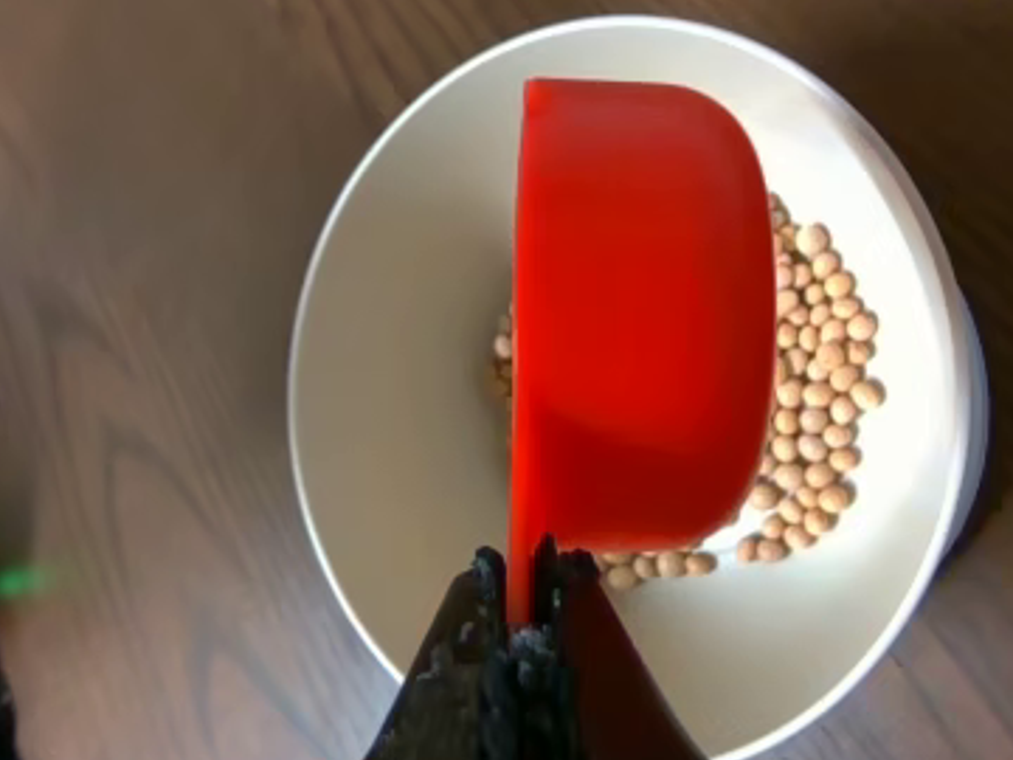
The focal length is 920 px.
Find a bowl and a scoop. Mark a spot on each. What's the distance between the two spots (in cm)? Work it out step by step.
Bowl: at (761, 637), depth ≈ 21.5 cm
Scoop: at (640, 235), depth ≈ 9.9 cm
Offset in the image plane ≈ 9.7 cm
Depth offset = 21.5 − 9.9 = 11.6 cm
Total distance = √(offset in the image plane² + depth offset²) = √(9.7² + 11.6²) = 15.1 cm
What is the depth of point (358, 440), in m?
0.257
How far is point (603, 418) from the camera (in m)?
0.095
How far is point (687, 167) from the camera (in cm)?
10.4
